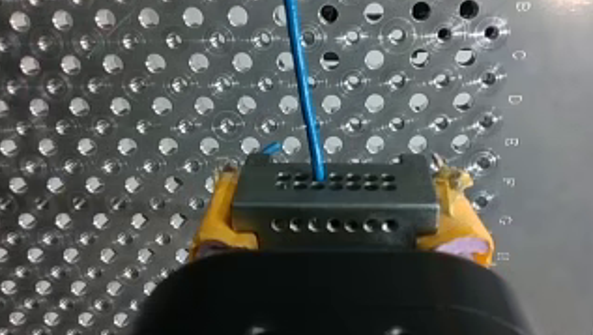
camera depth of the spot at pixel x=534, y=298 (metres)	0.31
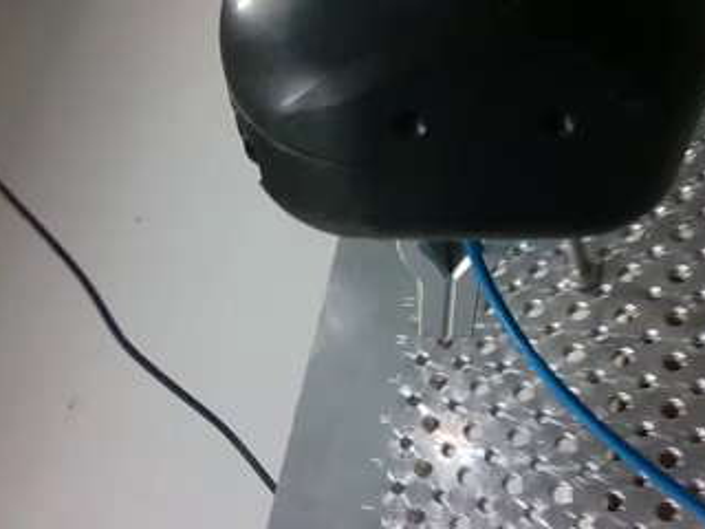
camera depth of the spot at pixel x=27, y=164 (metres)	1.69
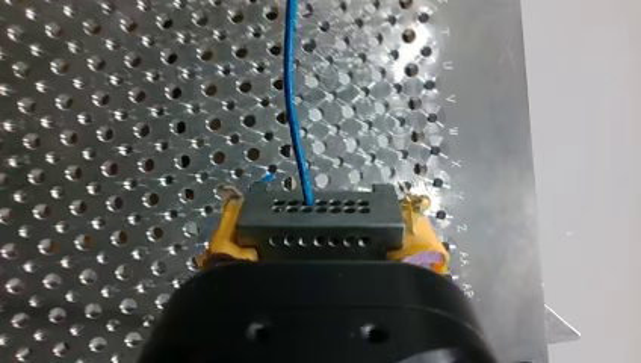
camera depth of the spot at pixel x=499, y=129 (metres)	0.30
